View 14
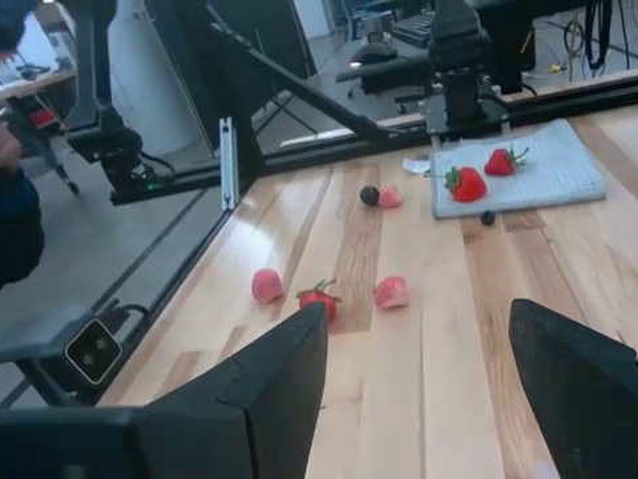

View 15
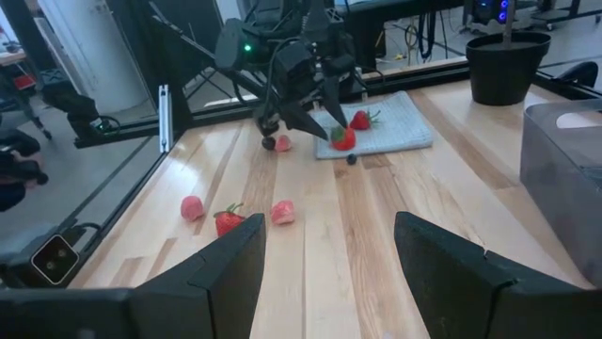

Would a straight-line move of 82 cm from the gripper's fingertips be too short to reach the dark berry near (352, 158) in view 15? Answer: No
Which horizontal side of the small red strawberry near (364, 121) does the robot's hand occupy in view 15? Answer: Left
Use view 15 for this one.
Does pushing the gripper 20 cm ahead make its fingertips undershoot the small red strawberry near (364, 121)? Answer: Yes
